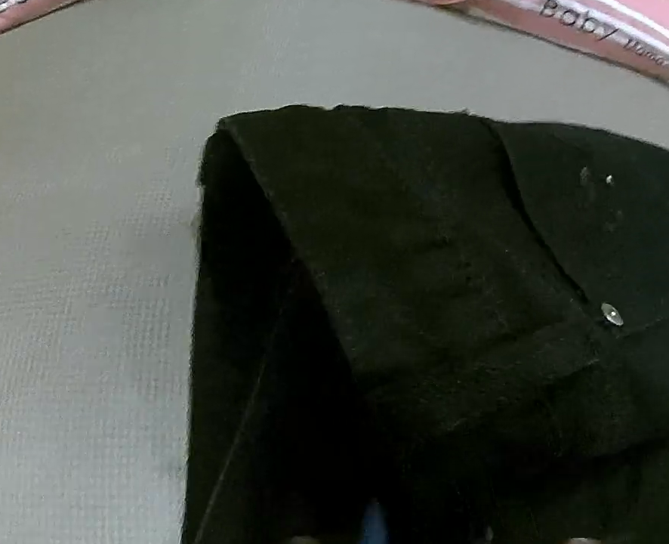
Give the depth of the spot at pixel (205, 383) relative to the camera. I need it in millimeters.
157 mm
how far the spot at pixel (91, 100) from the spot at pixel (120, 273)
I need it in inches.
6.0 in
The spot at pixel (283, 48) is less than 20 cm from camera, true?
No
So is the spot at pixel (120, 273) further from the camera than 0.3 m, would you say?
No
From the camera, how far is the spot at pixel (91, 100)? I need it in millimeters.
263 mm
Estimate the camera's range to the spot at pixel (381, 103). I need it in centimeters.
28.5 cm
